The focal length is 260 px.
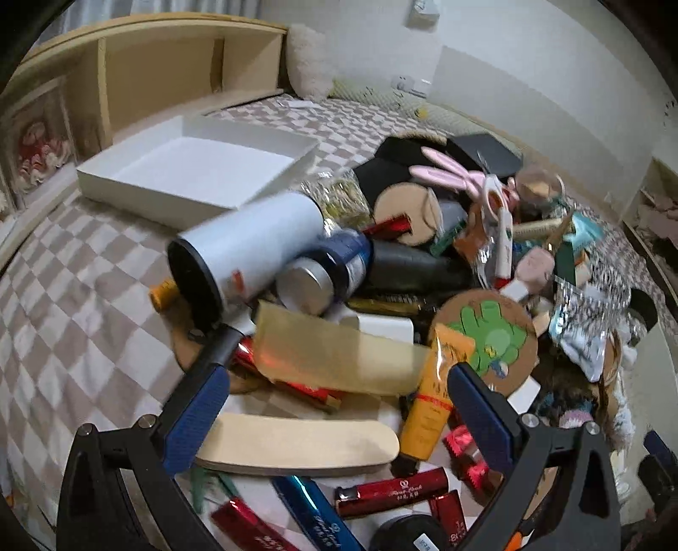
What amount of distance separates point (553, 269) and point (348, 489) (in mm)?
250

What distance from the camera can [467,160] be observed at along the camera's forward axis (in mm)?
312

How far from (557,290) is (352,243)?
19.9 centimetres

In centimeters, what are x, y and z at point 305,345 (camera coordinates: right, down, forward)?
(-1.6, 2.8, 13.3)

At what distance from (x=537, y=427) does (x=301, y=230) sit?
193mm

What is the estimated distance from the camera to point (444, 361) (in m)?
0.172

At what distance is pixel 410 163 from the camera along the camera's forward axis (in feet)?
1.035

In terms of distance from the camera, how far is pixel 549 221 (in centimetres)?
19.2

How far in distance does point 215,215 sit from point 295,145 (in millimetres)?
260

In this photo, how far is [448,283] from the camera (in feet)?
0.725

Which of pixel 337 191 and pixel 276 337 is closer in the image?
pixel 276 337

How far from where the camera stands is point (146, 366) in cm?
14.2

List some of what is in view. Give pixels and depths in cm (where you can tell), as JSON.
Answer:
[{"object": "pale yellow tube", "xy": [339, 360], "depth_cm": 14.5}, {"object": "orange tube", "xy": [432, 407], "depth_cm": 15.4}, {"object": "empty white tray", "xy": [127, 178]}, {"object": "white bottle", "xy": [254, 250], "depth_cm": 16.6}, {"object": "wooden shelf", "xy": [170, 72]}]

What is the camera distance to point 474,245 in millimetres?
209

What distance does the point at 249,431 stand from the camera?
12.4cm

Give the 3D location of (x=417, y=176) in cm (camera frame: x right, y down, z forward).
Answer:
(8.9, -12.6, 25.8)

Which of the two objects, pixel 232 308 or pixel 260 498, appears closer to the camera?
pixel 260 498

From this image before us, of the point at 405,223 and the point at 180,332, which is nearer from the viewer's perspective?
the point at 180,332
